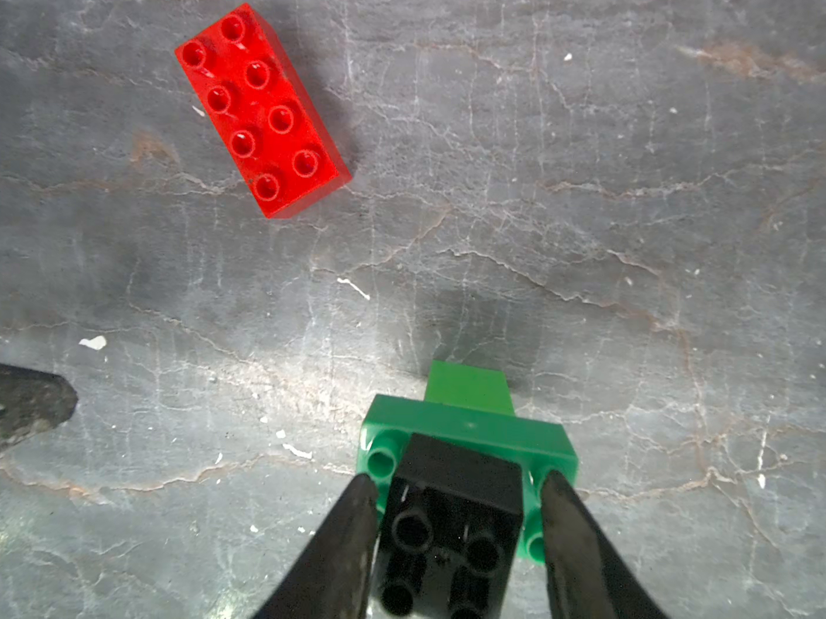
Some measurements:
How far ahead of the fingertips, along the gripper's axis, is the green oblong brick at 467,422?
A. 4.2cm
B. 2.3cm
B
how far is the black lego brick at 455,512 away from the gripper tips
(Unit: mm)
6mm.
